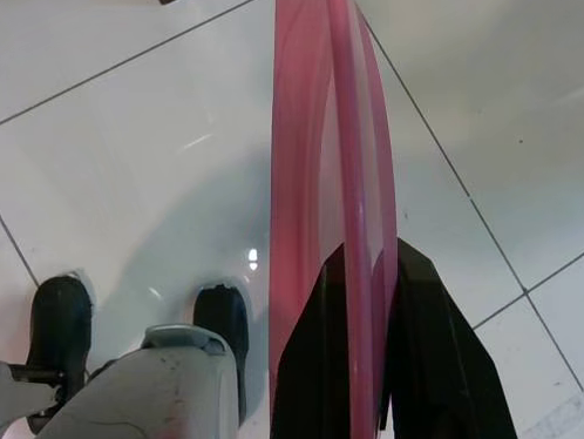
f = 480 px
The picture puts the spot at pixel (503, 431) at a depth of 6.3 cm.
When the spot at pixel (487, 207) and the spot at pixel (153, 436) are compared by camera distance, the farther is the spot at pixel (487, 207).
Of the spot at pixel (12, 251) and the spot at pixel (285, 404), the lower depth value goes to the spot at pixel (285, 404).
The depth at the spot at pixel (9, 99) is 63.5 cm.
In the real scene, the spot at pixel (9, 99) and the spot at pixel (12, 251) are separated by 20.3 cm, point to point.
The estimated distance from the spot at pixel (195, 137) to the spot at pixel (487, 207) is 42.6 cm.
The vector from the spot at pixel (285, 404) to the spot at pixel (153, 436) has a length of 14.1 cm.
